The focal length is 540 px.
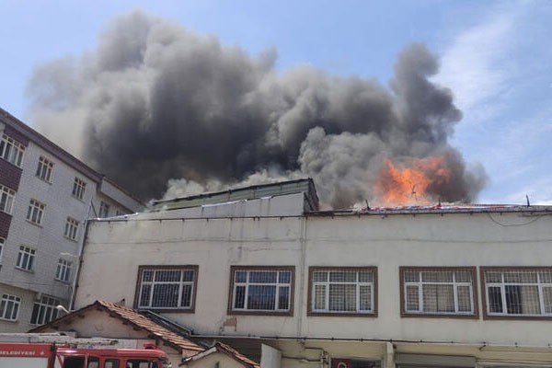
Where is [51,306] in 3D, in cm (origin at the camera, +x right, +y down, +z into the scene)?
(-1178, 643, 2806)

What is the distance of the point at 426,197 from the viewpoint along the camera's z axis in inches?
1358

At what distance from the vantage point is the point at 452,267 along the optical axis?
55.2 feet

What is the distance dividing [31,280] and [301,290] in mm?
15613

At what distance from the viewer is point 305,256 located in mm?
17938

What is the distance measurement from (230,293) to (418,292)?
20.0ft

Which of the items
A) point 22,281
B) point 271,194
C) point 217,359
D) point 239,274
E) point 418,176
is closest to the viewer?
point 217,359

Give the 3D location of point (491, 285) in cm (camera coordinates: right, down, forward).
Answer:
(660, 311, 1641)

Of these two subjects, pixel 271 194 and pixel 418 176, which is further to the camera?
pixel 418 176

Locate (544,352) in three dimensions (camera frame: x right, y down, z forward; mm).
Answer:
(7890, 4967, 15766)

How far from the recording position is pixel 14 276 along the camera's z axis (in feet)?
82.7

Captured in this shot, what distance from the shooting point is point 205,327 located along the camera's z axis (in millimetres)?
17656

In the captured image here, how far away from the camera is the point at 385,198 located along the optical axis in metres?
31.8

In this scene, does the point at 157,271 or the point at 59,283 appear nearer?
the point at 157,271

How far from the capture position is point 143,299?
61.1ft

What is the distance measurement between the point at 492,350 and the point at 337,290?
16.2 feet

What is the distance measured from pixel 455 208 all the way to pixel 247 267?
7356mm

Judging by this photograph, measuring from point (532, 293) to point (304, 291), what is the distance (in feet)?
22.7

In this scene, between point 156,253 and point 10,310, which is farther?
point 10,310

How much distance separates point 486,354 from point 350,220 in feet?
19.1

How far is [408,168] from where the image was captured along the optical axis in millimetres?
35688

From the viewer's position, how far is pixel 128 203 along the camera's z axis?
3506 centimetres

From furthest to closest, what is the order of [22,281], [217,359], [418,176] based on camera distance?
[418,176], [22,281], [217,359]
